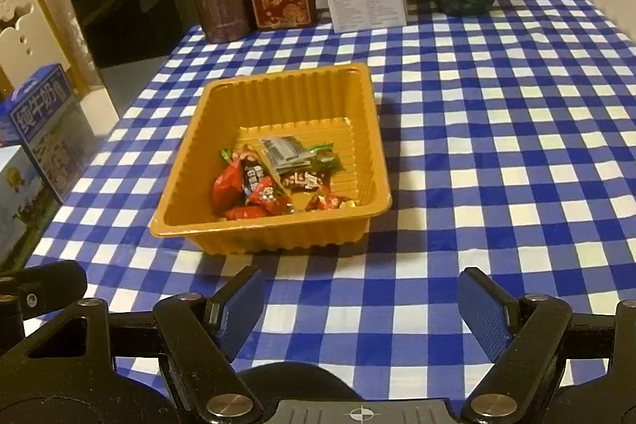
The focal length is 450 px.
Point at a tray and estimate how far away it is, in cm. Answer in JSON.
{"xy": [327, 103], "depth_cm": 57.7}
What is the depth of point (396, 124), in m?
0.553
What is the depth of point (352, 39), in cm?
76.2
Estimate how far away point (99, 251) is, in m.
0.436
